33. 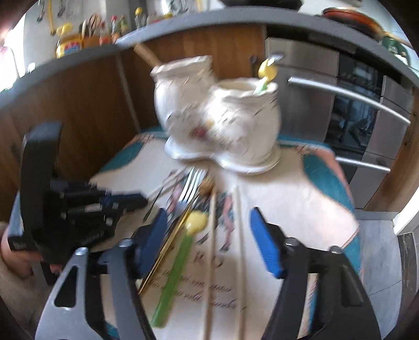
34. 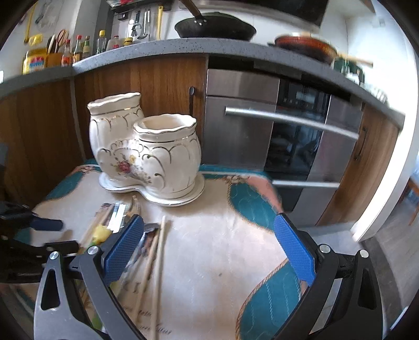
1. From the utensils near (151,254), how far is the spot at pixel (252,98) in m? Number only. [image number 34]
0.425
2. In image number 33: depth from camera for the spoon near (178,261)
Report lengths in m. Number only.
0.143
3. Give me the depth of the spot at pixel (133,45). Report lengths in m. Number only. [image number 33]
0.355
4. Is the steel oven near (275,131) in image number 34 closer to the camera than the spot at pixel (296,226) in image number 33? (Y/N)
N
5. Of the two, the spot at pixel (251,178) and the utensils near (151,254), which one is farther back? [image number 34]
spot at pixel (251,178)
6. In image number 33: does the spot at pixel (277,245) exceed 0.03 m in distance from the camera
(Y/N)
Y
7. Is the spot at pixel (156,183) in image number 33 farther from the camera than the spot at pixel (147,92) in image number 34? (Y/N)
N
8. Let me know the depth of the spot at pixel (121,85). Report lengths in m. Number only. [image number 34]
0.383
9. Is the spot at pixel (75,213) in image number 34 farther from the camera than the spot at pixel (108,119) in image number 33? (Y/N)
N
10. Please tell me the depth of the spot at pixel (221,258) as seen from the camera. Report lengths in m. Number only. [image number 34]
0.162
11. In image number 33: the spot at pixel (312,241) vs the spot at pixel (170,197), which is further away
spot at pixel (170,197)
